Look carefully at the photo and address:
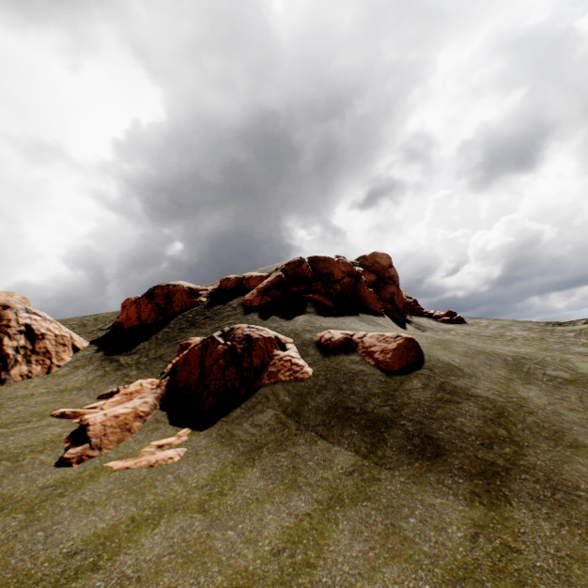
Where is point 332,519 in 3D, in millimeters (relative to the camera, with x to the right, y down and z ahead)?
(957, 5527, 7272)

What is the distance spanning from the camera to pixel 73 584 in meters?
5.75

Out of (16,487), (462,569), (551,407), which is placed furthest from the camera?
(551,407)

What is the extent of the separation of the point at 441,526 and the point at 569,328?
5430 cm

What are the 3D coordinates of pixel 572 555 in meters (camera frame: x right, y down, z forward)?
(5.69, 5.35, 6.04)

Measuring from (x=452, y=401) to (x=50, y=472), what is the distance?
1333 cm

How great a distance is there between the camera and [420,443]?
30.2 ft

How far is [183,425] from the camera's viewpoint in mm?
11923

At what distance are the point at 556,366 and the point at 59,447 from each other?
2169 centimetres

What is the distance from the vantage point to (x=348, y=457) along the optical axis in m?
9.29

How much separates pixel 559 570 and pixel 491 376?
795 centimetres

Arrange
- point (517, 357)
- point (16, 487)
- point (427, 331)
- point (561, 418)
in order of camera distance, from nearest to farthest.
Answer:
1. point (16, 487)
2. point (561, 418)
3. point (517, 357)
4. point (427, 331)

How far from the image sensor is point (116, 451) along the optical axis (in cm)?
1044

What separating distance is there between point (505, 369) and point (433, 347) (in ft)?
10.4

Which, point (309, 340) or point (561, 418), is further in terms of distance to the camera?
point (309, 340)

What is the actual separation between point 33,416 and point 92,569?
9938 millimetres

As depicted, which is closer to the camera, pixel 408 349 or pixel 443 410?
pixel 443 410

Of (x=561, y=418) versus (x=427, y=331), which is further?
(x=427, y=331)

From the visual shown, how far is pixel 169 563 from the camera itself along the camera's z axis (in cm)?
617

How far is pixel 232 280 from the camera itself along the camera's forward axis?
26441 millimetres

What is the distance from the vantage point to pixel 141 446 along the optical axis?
1072cm

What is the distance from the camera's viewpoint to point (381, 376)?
1245 centimetres

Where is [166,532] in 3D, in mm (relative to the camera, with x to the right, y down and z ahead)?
(-2959, 5567, 6976)
